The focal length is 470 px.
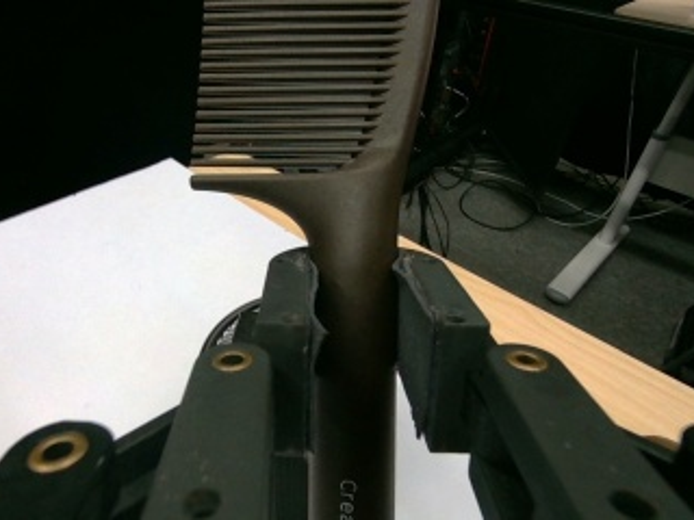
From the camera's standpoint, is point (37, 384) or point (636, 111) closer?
point (37, 384)

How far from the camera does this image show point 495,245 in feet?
5.08

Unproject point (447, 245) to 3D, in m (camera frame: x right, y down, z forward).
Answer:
(0.317, -0.045, 1.527)

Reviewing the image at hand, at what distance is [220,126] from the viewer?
0.09 meters

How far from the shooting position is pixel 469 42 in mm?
1777

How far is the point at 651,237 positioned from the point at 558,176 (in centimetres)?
41.1

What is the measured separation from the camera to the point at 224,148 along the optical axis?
0.283ft

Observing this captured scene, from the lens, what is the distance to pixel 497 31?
1.74 meters

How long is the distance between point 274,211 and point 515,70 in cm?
153.2

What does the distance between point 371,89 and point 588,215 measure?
182.2cm

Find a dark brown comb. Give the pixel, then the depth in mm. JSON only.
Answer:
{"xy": [348, 163], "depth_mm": 83}

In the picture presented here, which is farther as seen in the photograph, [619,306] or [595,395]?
[619,306]

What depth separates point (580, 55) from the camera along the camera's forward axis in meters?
1.34

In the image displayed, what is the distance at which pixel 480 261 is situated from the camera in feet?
4.86

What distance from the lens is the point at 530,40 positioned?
1593 millimetres

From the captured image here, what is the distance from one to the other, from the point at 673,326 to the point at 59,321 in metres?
1.47

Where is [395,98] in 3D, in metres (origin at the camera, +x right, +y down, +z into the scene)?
(0.008, -0.029, 0.084)

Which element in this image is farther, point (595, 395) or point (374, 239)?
point (595, 395)
